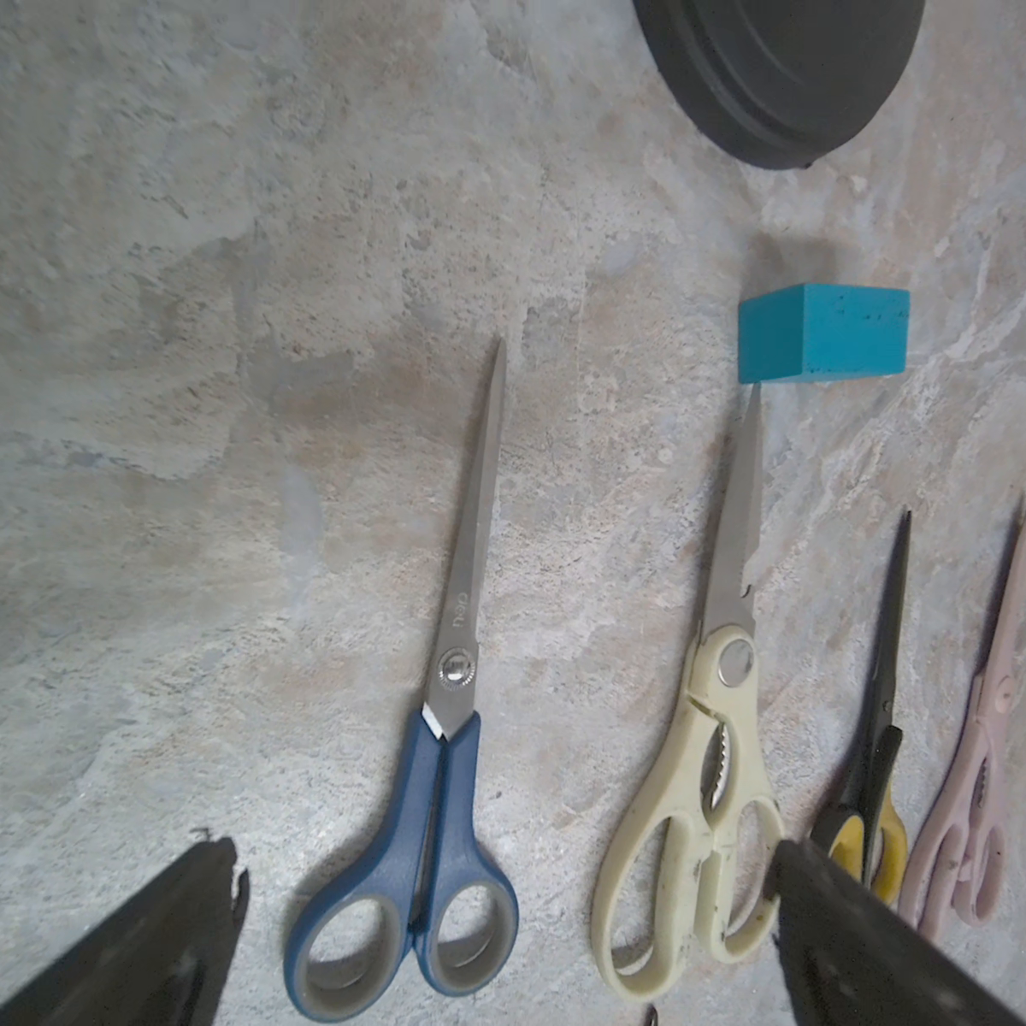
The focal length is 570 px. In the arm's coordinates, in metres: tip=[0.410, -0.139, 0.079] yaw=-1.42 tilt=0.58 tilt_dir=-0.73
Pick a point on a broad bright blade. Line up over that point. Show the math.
Broad bright blade: at (453, 664)
Going straight down, the gripper lands at: (398, 711)
Gap right in the picture ≈ 0.014 m
Gap up in the picture ≈ 0.011 m
Picture right, in the arm's axes = (cos(yaw), sin(yaw)) = (cos(-1.42), sin(-1.42)) = (0.150, -0.989)
Picture up, in the arm's axes = (-sin(yaw), cos(yaw)) = (0.989, 0.150)
Move = gap right * picture right + gap up * picture up = 0.014 * (0.150, -0.989) + 0.011 * (0.989, 0.150) = (0.013, -0.012) m
Target = tip + move = (0.410, -0.139) + (0.013, -0.012) = (0.423, -0.151) m
Length of the move = sqrt(0.013^2 + (-0.012)^2) = 0.018 m
Lined up to begin with (within 0.02 m)? 0.018 < 0.02, so yes
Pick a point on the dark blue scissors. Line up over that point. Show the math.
Dark blue scissors: at (413, 874)
Going straight down, the gripper lands at: (398, 711)
Gap right in the picture ≈ 0.001 m
Gap up in the picture ≈ -0.040 m
Picture right, in the arm's axes = (cos(yaw), sin(yaw)) = (cos(-1.42), sin(-1.42)) = (0.150, -0.989)
Picture up, in the arm's axes = (-sin(yaw), cos(yaw)) = (0.989, 0.150)
Move = gap right * picture right + gap up * picture up = 0.001 * (0.150, -0.989) + (-0.040) * (0.989, 0.150) = (-0.039, -0.007) m
Target = tip + move = (0.410, -0.139) + (-0.039, -0.007) = (0.371, -0.146) m
Length of the move = sqrt((-0.039)^2 + (-0.007)^2) = 0.040 m
Lined up to begin with (within 0.02 m)? 0.040 >= 0.02, so no
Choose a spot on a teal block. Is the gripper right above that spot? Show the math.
Teal block: at (817, 333)
Going straight down, the gripper lands at: (398, 711)
Gap right in the picture ≈ 0.119 m
Gap up in the picture ≈ 0.097 m
Picture right, in the arm's axes = (cos(yaw), sin(yaw)) = (cos(-1.42), sin(-1.42)) = (0.150, -0.989)
Picture up, in the arm's axes = (-sin(yaw), cos(yaw)) = (0.989, 0.150)
Move = gap right * picture right + gap up * picture up = 0.119 * (0.150, -0.989) + 0.097 * (0.989, 0.150) = (0.114, -0.103) m
Target = tip + move = (0.410, -0.139) + (0.114, -0.103) = (0.524, -0.242) m
Length of the move = sqrt(0.114^2 + (-0.103)^2) = 0.154 m
Lined up (within 0.02 m)? 0.154 >= 0.02, so no
